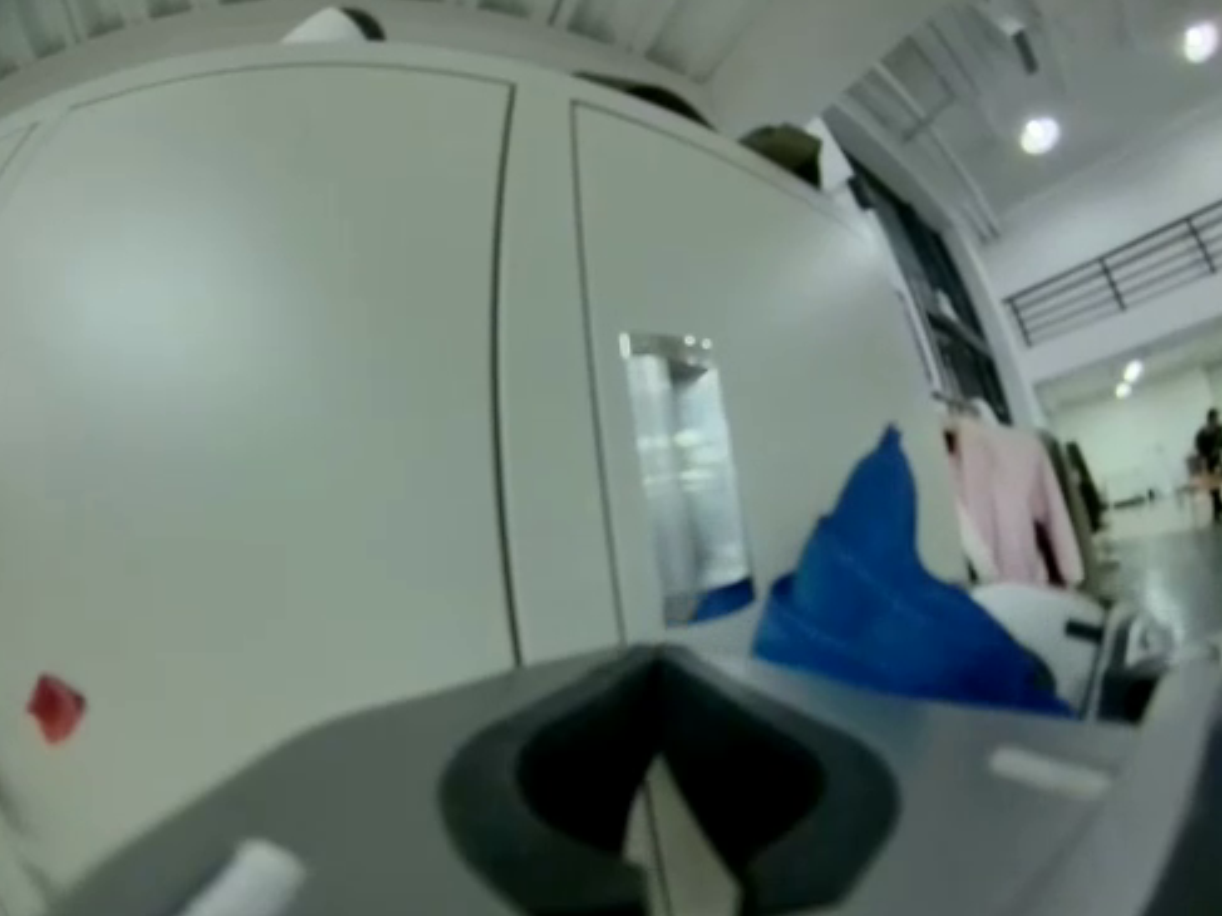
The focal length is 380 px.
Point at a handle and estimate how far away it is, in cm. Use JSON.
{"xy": [673, 468], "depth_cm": 13.3}
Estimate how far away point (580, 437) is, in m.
0.119
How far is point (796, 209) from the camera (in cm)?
23.0
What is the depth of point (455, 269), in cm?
11.0
